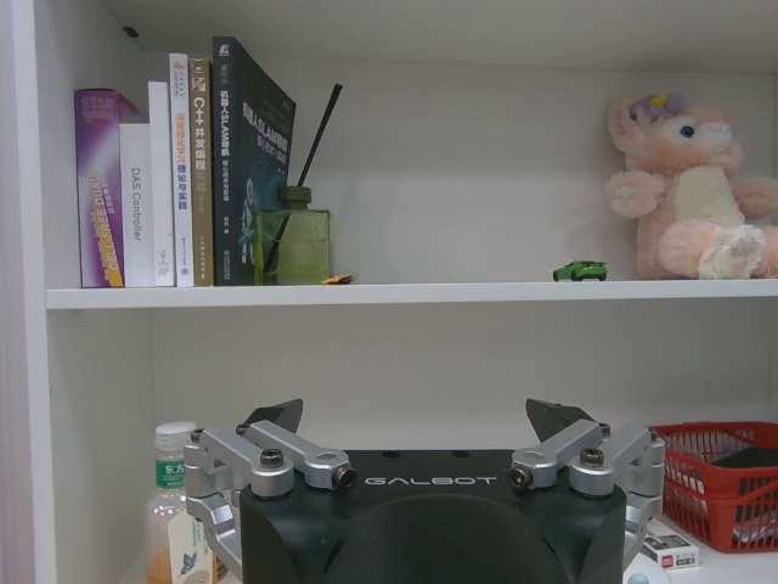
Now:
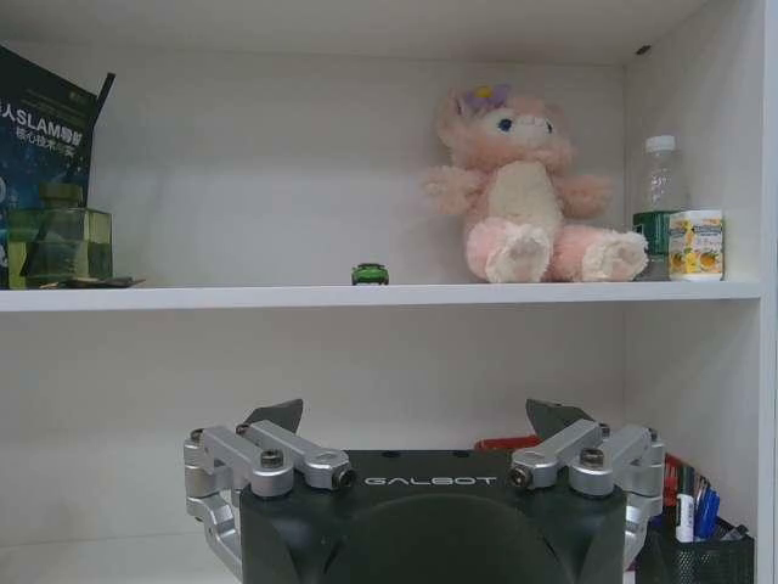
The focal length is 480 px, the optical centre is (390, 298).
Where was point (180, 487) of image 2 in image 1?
hidden
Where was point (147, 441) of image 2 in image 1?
[336, 429]
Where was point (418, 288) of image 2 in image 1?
[664, 283]
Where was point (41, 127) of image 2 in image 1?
[268, 134]
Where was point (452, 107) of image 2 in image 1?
[626, 115]
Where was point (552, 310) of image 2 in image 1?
[703, 305]
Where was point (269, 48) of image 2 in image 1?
[454, 58]
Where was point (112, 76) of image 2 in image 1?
[339, 86]
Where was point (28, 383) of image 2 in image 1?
[228, 375]
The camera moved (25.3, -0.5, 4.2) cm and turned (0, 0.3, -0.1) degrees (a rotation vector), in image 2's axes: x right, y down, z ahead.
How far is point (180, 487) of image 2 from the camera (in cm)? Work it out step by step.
In image 1: hidden, so can't triangulate
Estimated depth ~ 67.1 cm
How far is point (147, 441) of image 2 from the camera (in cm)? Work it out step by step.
In image 1: (336, 429)
Lens distortion: small
Corrected for the turn = (336, 429) rotated by (0, -0.3, 0.1) degrees = (333, 429)
Parallax in x = 333 - 147 = 186 px
Pixels from centre = 333 - 390 = -57 px
Depth = (focal length * move right - pixels from centre * move ahead) / parallax = (480 * 25.3 - (-57) * 4.2) / 186 = (12144 - (-239.4)) / 186 = 12383.4 / 186 = 66.6 cm
